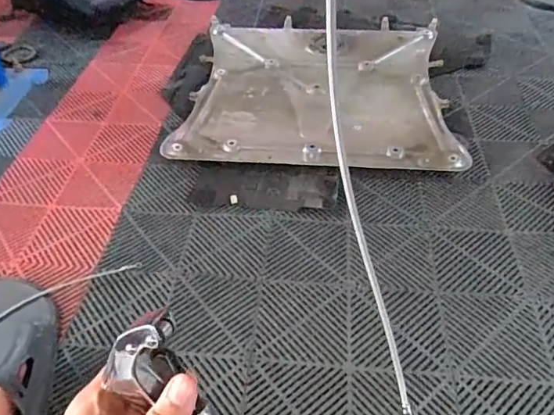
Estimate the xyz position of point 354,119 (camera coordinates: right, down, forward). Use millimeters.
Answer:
(239, -274, 1494)

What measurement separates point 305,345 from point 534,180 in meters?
0.778

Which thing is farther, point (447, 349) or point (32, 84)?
point (32, 84)

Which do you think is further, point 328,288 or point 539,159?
point 539,159

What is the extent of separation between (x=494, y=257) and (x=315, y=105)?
68.7 centimetres

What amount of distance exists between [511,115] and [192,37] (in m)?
1.232

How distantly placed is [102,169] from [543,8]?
1.802m

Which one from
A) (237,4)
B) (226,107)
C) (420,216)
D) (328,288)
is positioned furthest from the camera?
(237,4)

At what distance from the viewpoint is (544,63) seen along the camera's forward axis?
167.0cm

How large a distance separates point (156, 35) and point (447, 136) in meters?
1.244

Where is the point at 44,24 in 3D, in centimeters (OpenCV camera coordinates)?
(-98.0, -77.1, 203.0)

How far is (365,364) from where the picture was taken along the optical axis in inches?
36.96

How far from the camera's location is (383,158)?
4.332 ft

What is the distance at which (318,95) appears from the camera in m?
1.514

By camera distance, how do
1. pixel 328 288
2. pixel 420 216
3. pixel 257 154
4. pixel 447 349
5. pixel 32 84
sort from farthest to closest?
pixel 32 84, pixel 257 154, pixel 420 216, pixel 328 288, pixel 447 349

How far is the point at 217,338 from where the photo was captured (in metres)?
0.987

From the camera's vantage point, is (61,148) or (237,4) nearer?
(61,148)

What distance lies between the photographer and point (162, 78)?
1.725 metres

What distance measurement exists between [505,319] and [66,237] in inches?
40.84

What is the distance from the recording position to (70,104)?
1619mm

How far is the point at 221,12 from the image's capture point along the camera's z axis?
2.149 meters

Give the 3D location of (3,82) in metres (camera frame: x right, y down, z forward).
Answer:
(-0.970, -0.444, 1.712)

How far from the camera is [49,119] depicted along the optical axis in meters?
1.539
